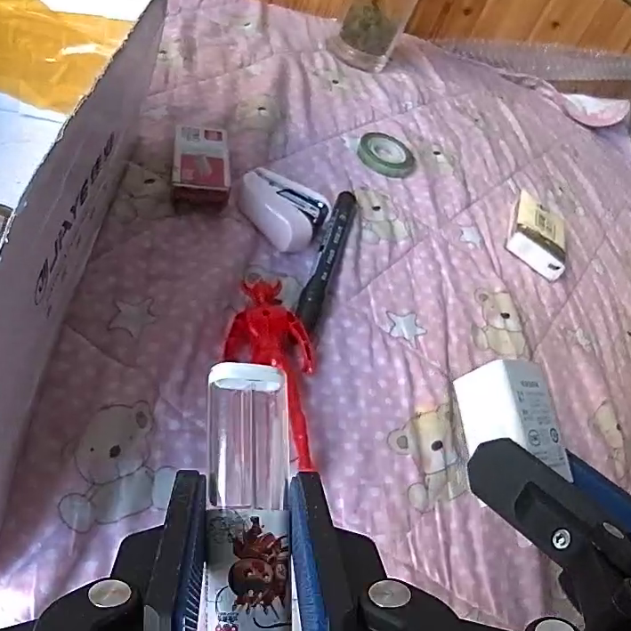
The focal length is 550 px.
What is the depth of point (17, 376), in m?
0.19
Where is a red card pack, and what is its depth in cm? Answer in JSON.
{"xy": [201, 171], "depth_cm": 34.4}
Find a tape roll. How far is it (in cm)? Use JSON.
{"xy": [386, 153], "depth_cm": 44.1}
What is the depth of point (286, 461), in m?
0.12
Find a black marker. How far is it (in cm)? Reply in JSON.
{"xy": [327, 264], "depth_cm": 33.5}
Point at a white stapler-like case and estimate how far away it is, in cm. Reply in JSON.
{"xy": [284, 206], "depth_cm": 33.5}
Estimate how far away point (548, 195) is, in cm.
49.6
